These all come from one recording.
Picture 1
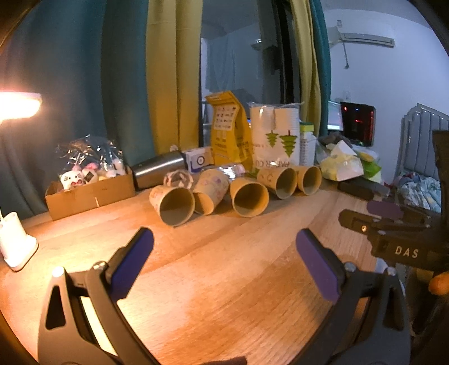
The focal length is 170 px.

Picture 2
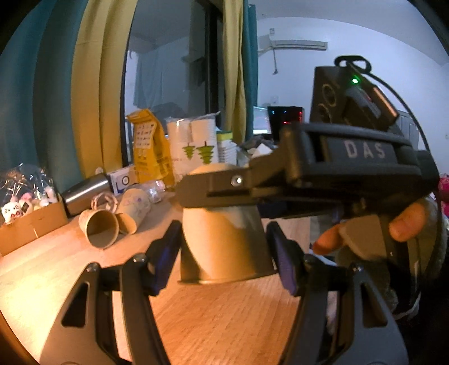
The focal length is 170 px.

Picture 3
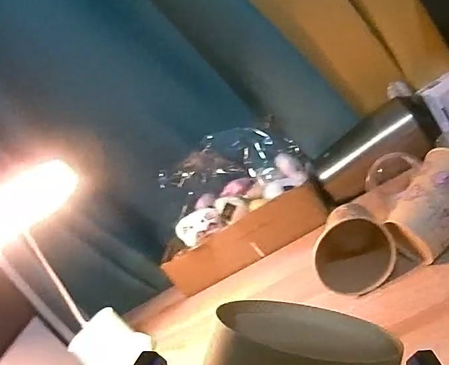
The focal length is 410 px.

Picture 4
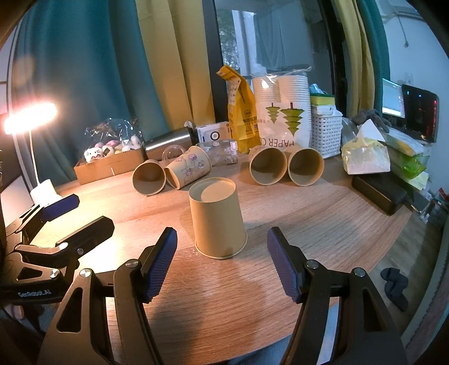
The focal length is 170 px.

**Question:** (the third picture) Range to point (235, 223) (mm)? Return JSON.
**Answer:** {"answer_mm": 546}

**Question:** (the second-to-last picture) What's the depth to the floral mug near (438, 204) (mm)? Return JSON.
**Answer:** {"answer_mm": 289}

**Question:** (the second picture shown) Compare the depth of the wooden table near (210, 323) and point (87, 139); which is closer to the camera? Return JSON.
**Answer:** {"answer": "wooden table near (210, 323)"}

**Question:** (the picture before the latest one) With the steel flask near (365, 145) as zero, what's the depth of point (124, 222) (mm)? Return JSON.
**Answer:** {"answer_mm": 177}

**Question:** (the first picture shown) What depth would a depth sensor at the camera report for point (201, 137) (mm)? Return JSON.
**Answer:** {"answer_mm": 666}

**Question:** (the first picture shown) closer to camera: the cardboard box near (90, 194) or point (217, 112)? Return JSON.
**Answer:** {"answer": "cardboard box near (90, 194)"}

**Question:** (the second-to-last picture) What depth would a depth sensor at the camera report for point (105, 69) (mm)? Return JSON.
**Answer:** {"answer_mm": 597}

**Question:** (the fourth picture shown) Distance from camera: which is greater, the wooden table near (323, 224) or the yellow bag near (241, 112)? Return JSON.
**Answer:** {"answer": "yellow bag"}

